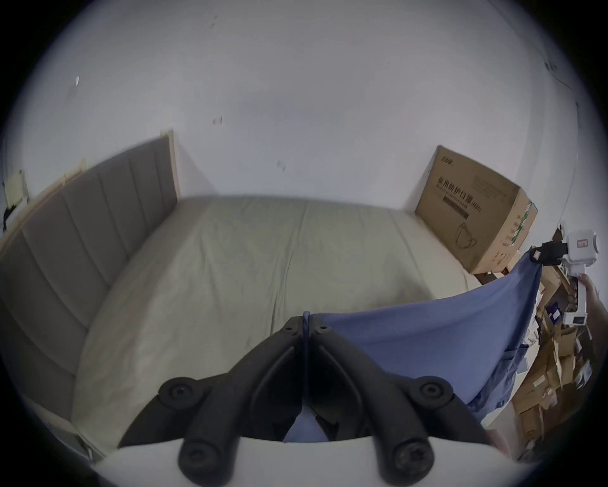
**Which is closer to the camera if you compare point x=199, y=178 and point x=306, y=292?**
Point x=306, y=292.

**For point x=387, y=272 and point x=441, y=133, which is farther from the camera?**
Point x=441, y=133.

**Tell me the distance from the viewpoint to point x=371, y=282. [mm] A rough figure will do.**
537 mm.

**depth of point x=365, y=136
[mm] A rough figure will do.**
788 mm.

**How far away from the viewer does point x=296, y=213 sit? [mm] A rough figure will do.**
822 mm.

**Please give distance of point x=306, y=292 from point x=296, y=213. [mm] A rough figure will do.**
441 mm.

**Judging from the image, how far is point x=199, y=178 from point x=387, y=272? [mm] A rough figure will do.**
1008 mm.

